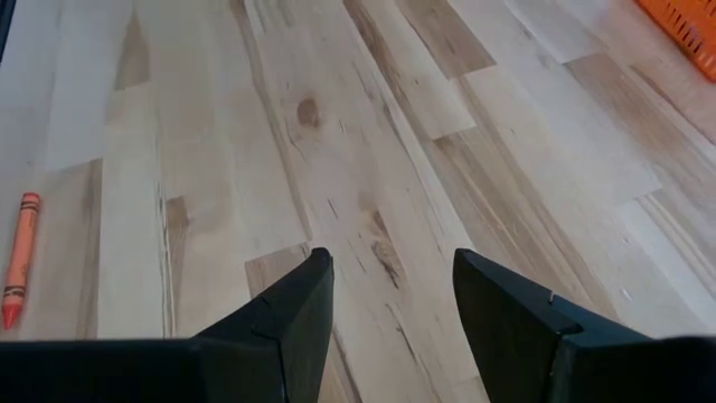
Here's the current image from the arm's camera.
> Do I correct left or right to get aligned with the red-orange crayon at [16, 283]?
left
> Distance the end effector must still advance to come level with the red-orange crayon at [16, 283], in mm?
89 mm
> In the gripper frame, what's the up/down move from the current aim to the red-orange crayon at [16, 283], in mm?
67 mm down
